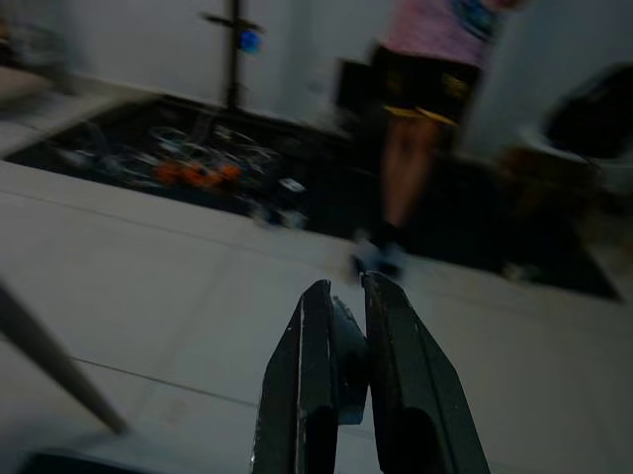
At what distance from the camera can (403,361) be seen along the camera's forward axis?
74 mm

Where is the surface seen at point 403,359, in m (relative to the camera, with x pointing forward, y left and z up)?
(0.074, -0.016, -0.024)

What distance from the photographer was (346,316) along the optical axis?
98 mm

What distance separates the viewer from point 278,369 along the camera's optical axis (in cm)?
7.6

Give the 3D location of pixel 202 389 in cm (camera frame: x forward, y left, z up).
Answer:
(91.3, 26.2, -36.5)

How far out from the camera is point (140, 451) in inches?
31.69

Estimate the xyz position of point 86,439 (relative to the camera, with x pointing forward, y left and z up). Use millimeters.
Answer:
(809, 465, -425)

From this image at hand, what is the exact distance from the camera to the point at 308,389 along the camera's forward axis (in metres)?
0.068

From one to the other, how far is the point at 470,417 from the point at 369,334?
0.094 ft

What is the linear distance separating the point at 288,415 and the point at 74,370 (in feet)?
2.484

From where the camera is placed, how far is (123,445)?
2.653ft

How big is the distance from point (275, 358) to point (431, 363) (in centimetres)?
3.0

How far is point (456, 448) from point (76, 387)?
791 millimetres

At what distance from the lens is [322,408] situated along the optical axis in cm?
6.5

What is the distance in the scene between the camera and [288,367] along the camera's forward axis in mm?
76

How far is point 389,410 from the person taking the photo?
71 mm
